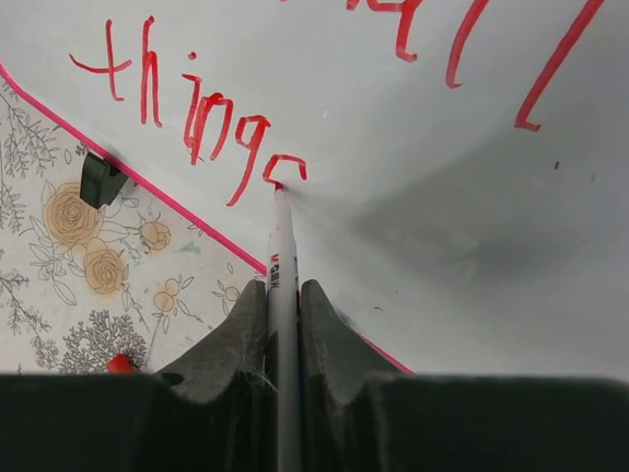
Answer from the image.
How far is the point at (x=461, y=167) from where the picture was taken in inches? -> 5.6 in
How far from the point at (x=461, y=167) is the point at (x=486, y=280) in inches? -> 1.7 in
Work out how much farther the point at (x=82, y=330) lies from the camera than the point at (x=486, y=280) does. (in inches) -> 4.6 in
Ranking the point at (x=207, y=279) and the point at (x=201, y=175) by distance from the camera, which comes out farther? -> the point at (x=207, y=279)
What is the distance between the camera and the point at (x=4, y=281) in inches? -> 11.3 in
